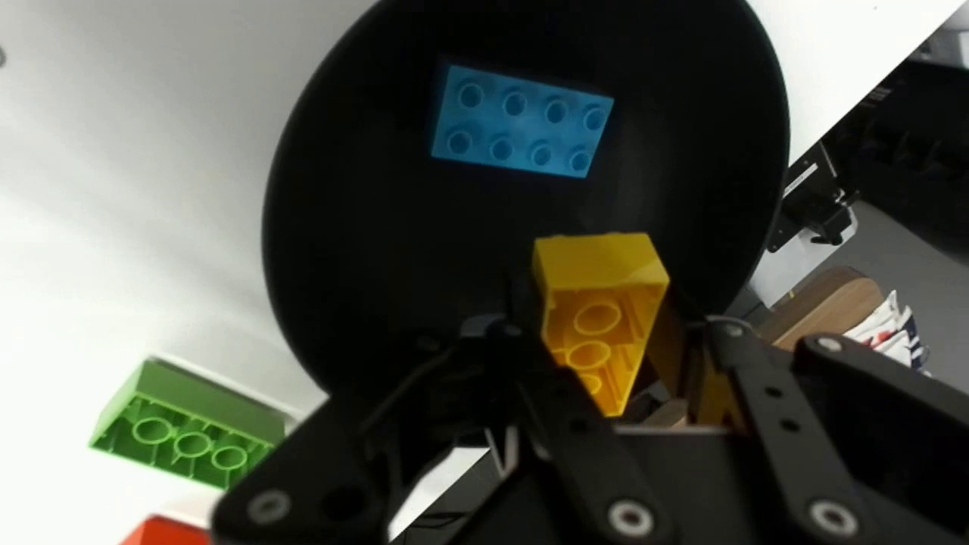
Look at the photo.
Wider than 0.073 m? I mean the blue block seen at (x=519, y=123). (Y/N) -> N
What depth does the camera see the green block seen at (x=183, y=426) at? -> ~22.2 cm
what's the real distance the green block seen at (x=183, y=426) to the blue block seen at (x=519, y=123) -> ~17.7 cm
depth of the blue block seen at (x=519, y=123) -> ~19.8 cm
